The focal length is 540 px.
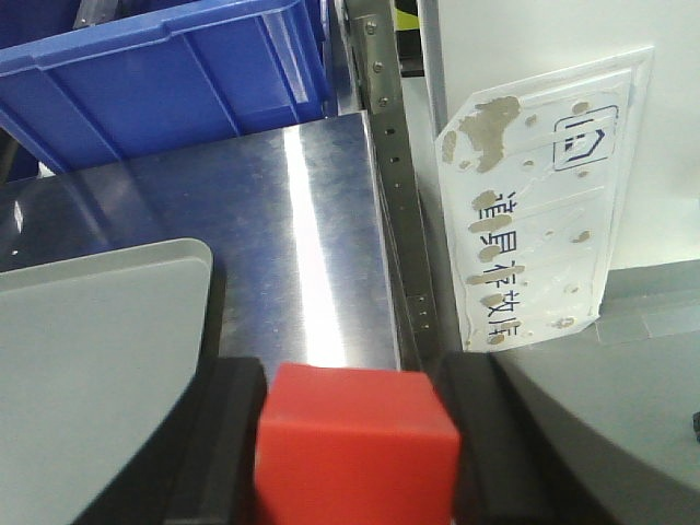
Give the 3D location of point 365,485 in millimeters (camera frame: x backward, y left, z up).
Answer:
(-88, -2, -40)

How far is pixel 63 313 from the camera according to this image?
44.6 cm

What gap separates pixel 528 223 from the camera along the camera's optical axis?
963 mm

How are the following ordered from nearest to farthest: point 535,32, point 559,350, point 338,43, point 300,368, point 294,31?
1. point 300,368
2. point 294,31
3. point 338,43
4. point 535,32
5. point 559,350

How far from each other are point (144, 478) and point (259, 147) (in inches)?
19.43

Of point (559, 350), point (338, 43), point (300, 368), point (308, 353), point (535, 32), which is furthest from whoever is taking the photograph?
point (559, 350)

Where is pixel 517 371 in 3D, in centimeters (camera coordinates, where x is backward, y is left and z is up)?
(-10.3, -3.1, -2.5)

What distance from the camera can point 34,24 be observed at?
0.61m

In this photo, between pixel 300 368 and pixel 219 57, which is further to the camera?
pixel 219 57

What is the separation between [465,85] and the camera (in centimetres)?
80.7

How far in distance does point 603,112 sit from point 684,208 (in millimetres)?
325

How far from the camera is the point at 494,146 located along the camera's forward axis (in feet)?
2.75

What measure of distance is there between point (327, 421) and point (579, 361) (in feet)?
3.98

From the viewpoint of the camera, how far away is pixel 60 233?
53.2cm

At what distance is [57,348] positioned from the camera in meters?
0.42

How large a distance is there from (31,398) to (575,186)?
2.713 ft

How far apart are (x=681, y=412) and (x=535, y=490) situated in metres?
1.18

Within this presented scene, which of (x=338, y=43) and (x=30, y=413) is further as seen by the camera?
(x=338, y=43)

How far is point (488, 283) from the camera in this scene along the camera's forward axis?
1.06 metres

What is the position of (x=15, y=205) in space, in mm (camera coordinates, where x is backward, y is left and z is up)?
(-581, 358, 37)

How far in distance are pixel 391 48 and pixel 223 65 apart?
239mm

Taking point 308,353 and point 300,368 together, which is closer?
point 300,368

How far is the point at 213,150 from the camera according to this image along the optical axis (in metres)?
0.56
